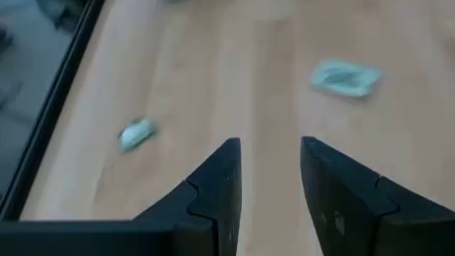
**Tool tip moves 0.5 meters along its heading. Still short of the sachet afterwards?**
No

**what's the side-to-side gap from the fingers to the sachet
In meters, please.**
From here, 0.093 meters to the right.

